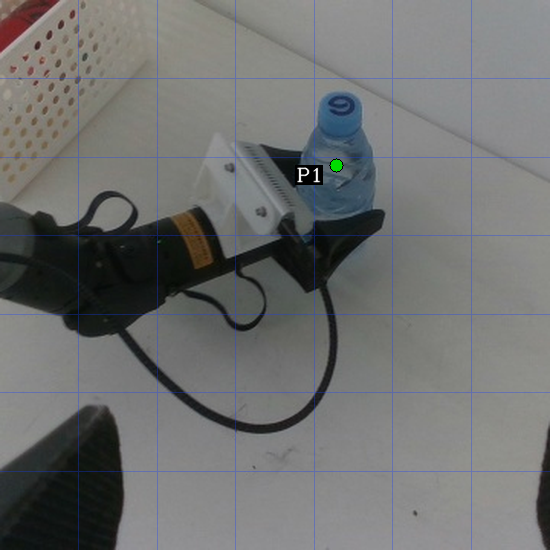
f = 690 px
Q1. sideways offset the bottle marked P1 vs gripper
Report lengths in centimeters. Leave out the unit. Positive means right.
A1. 2.5

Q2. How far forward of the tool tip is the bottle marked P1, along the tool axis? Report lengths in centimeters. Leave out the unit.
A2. 42.0

